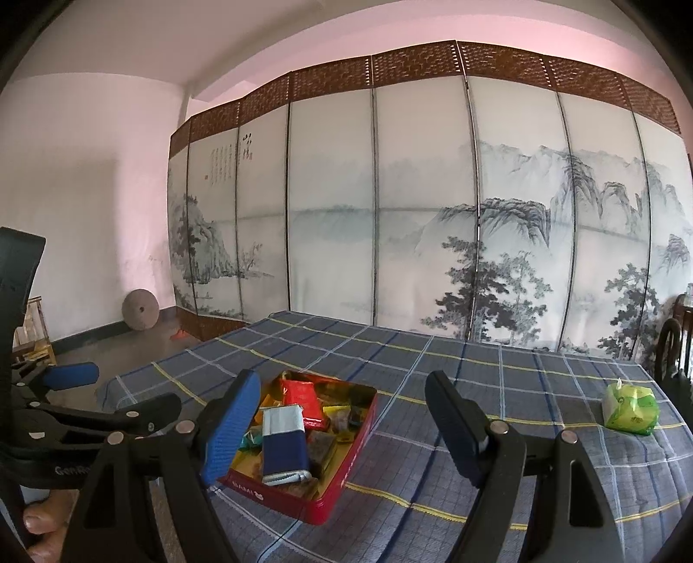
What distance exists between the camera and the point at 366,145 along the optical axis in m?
1.162

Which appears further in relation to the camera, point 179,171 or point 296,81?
point 179,171

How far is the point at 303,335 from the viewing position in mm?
760

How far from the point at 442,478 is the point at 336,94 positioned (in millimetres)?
1617

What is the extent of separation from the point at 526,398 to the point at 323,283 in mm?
1154

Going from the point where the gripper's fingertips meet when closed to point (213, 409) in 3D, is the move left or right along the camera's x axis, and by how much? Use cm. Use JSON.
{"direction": "left", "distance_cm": 5.2}

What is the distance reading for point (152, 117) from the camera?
2.046 m

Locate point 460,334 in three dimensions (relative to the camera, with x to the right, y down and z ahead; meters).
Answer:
(0.547, 0.166, 1.130)

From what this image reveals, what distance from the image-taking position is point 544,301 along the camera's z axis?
0.938 meters

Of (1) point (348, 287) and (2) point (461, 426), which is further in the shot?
(1) point (348, 287)

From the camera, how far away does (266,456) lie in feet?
0.870

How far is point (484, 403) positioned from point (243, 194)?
171.0 cm

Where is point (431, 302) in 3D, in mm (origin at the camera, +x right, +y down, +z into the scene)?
(418, 17, 1180)

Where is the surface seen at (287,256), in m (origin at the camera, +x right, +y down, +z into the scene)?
(-0.303, -0.241, 1.471)

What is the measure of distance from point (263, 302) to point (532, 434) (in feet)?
5.211

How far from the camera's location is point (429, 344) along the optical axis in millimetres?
694

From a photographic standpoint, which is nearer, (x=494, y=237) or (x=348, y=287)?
(x=494, y=237)

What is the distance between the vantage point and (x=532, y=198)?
0.862 meters

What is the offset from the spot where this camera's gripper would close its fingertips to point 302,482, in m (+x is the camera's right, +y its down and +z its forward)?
(-0.043, 0.166, 0.112)

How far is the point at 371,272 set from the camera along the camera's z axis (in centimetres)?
131.3

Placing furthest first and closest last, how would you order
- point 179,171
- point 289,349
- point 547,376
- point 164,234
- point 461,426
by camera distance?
point 164,234 > point 179,171 > point 289,349 > point 547,376 > point 461,426

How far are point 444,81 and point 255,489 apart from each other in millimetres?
1512

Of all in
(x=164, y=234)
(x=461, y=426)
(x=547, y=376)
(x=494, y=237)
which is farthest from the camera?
(x=164, y=234)

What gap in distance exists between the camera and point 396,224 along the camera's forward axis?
1.191 m

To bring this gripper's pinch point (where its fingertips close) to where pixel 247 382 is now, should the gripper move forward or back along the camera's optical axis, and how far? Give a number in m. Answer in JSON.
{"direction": "back", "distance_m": 0.019}

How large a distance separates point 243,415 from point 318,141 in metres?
1.456

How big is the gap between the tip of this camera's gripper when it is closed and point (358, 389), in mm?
307
